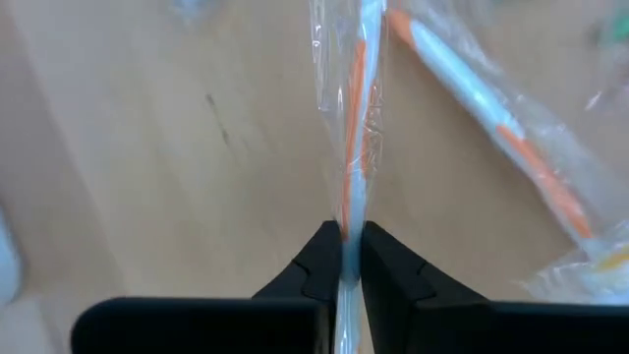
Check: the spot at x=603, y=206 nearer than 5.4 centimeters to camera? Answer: no
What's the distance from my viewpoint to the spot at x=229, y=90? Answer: 13.3 centimeters
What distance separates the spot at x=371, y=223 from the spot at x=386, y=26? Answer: 7.7 centimeters
